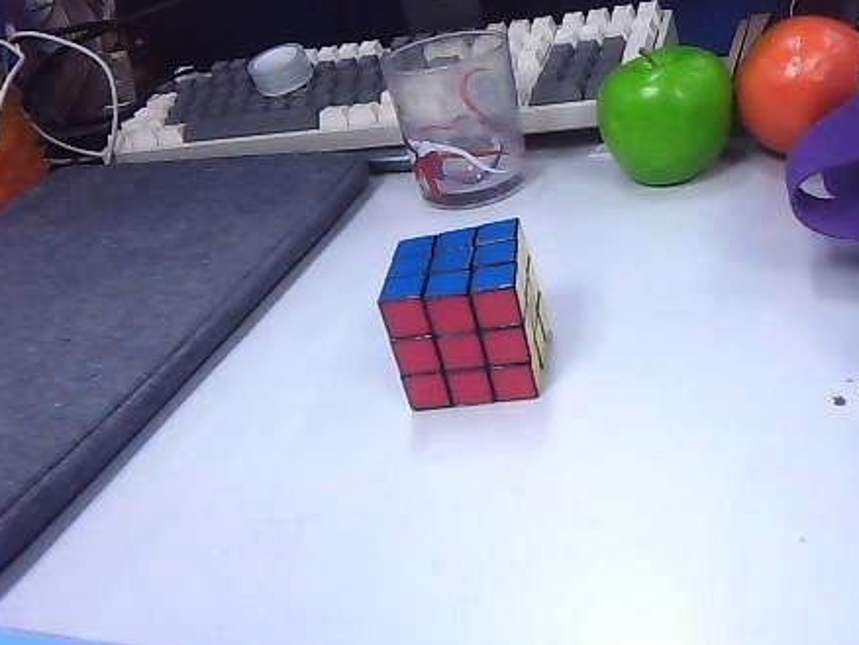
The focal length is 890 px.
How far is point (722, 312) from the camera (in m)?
0.413
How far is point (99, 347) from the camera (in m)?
0.447
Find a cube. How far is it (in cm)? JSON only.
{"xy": [461, 308], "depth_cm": 35.7}
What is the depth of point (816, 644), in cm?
25.6
